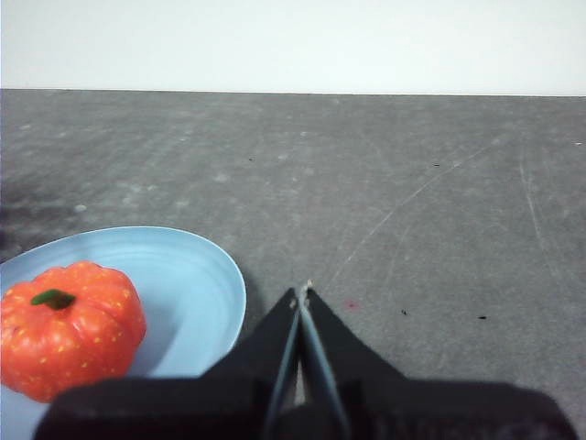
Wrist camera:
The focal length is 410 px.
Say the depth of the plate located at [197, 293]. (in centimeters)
30.7
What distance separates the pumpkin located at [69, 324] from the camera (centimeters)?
21.7
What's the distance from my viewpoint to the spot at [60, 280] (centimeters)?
24.1
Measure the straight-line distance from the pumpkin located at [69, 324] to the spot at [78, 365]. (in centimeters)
2.1
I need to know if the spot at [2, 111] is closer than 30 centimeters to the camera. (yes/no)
No
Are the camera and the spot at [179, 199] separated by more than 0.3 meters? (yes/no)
Yes
